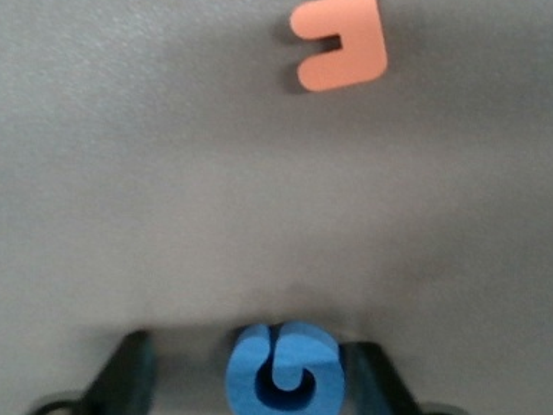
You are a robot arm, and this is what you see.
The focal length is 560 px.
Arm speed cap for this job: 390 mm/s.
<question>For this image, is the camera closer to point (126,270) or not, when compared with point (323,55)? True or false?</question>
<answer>false</answer>
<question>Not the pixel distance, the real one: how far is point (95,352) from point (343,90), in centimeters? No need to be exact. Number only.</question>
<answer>10</answer>
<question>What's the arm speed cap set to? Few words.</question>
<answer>390 mm/s</answer>
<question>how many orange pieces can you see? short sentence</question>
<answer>There is one orange piece.</answer>
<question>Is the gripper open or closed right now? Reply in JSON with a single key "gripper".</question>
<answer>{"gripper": "open"}</answer>
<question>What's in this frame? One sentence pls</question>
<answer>A plain grey surface with an orange letter-like piece near the top edge and a curled blue piece at the bottom between dark gripper fingers.</answer>
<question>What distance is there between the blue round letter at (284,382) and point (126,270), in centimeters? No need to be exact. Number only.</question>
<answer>5</answer>
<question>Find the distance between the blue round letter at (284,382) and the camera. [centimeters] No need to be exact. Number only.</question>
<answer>15</answer>
